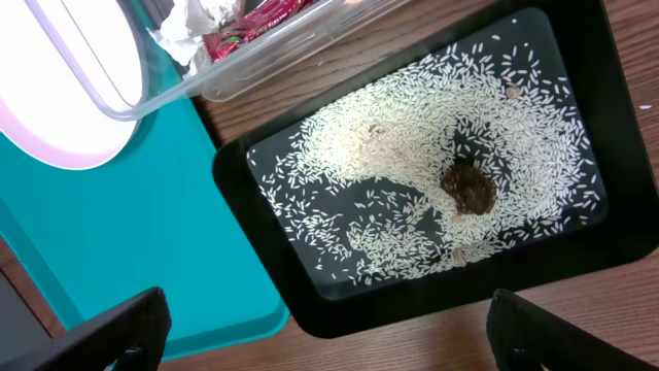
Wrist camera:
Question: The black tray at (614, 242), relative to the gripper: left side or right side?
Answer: Right

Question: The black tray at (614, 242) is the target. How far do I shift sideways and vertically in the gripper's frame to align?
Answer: 8.3 inches to the right; 2.7 inches down

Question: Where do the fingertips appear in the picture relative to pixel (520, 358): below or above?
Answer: Above

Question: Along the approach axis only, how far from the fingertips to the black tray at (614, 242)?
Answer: Around 5.2 inches

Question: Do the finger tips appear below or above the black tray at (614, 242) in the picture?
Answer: Below

